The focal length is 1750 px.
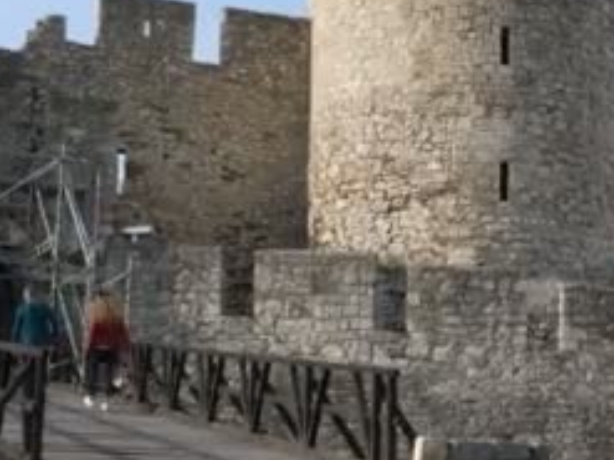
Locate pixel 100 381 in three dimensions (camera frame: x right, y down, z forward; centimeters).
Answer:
(-184, 136, 1582)

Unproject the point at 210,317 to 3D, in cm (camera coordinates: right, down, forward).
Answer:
(-101, 91, 1835)

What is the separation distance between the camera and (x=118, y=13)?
22841 millimetres

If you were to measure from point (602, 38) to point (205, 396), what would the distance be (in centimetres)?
881

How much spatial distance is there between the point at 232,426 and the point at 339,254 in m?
4.55

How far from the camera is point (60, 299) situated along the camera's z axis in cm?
2004

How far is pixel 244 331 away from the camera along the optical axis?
1833 centimetres

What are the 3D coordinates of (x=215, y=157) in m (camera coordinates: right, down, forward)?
(-1.21, -0.96, 23.23)

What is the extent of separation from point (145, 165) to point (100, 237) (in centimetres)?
217

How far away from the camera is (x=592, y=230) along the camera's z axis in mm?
20842

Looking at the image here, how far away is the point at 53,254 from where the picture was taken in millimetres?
20132

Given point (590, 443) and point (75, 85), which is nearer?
point (590, 443)

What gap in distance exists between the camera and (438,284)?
726 inches

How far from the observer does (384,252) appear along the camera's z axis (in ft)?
67.2

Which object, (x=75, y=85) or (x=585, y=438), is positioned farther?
(x=75, y=85)

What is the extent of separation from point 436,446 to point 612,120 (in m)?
9.67

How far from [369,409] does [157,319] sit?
5919 millimetres

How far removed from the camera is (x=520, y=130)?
20.4 meters

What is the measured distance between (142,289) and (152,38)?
559 cm

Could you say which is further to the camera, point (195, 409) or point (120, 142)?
point (120, 142)

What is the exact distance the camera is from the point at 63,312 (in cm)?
1981
